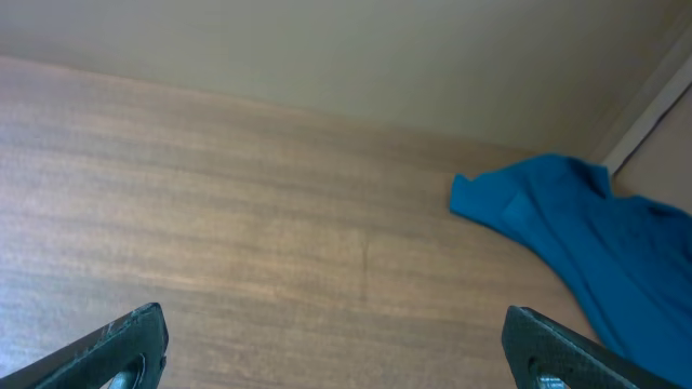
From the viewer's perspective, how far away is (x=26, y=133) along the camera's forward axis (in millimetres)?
378

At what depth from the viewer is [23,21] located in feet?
1.619

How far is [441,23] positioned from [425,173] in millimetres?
214

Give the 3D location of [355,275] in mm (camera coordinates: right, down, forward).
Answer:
(11, 72, 310)

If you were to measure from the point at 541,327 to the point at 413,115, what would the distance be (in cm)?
53.3

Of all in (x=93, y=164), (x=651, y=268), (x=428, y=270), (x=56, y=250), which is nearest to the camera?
(x=56, y=250)

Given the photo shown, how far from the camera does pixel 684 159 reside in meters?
0.513

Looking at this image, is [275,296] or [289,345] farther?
[275,296]

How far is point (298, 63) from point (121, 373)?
1.674 ft

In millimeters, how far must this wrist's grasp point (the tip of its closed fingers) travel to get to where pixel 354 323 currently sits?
187

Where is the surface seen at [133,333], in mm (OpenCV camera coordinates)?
(-47, 32, 78)

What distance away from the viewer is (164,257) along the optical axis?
11.12 inches

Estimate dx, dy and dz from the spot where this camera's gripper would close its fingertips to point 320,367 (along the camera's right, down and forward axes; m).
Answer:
(-0.015, 0.083, 0.141)

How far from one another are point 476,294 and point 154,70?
21.45 inches

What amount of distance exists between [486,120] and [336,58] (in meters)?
0.269

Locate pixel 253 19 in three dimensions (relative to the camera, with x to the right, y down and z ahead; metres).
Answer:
(-0.125, -0.244, 0.490)

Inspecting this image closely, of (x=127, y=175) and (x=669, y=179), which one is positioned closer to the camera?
(x=127, y=175)

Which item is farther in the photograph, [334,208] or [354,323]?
[334,208]

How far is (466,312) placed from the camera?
0.984 ft

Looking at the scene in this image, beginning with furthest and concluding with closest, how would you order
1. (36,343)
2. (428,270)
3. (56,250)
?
(428,270) > (56,250) > (36,343)

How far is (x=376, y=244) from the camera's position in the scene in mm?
348

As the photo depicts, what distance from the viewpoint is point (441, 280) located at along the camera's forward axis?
1.068 feet

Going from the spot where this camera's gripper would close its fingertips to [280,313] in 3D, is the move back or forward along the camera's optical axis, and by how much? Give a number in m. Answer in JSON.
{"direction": "forward", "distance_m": 0.168}

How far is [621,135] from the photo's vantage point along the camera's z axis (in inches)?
23.61

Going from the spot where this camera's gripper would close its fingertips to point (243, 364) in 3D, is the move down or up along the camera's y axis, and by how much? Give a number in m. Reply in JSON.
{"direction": "down", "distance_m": 0.076}

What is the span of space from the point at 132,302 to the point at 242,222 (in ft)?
0.378

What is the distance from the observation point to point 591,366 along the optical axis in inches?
2.55
